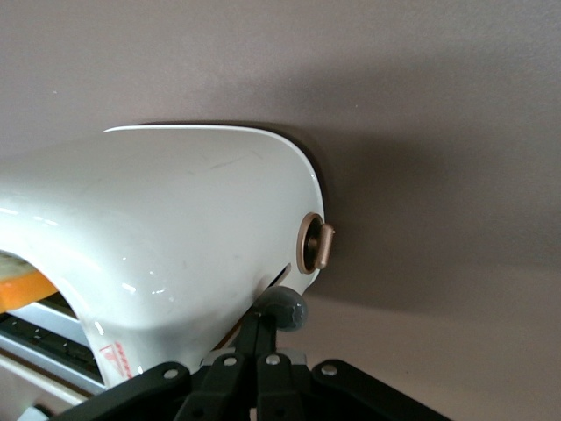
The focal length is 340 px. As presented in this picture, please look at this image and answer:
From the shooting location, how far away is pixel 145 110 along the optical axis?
29.2 cm

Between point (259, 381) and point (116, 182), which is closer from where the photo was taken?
point (259, 381)

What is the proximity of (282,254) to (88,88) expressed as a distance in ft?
0.854

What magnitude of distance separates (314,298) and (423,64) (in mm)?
197

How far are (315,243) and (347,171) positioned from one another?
57 mm

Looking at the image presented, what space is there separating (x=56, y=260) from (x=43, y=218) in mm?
19

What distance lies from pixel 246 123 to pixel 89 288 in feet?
0.548

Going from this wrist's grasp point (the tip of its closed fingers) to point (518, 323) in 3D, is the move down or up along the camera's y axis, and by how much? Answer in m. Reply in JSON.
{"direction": "down", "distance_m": 0.022}

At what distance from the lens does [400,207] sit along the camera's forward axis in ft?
0.751

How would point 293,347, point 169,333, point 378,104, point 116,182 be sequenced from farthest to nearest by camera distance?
point 293,347 > point 378,104 > point 116,182 > point 169,333

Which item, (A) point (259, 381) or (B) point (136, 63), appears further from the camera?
(B) point (136, 63)

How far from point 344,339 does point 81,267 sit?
233mm

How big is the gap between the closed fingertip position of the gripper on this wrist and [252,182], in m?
0.074

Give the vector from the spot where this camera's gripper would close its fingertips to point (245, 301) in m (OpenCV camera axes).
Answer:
(-0.008, -0.011, 0.002)

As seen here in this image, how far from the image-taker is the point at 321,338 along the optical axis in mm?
308

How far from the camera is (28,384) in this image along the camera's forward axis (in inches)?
30.14

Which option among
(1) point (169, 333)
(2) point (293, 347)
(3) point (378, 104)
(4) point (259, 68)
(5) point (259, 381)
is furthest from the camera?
(2) point (293, 347)

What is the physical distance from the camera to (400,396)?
3.54 inches

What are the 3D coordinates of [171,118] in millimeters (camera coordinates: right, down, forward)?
(-95, -78, 284)

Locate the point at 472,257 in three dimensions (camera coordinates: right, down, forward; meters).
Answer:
(0.124, 0.030, 0.220)

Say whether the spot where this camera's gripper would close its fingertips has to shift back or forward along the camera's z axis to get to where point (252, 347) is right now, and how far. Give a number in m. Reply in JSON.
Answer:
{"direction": "back", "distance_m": 0.030}

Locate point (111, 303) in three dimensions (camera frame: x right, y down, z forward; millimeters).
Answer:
(-64, 34, 124)

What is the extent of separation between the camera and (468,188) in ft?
0.675

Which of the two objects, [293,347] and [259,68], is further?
[293,347]

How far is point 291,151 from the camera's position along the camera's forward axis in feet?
0.730

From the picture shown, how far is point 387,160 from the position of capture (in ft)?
0.724

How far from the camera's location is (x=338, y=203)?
0.248 metres
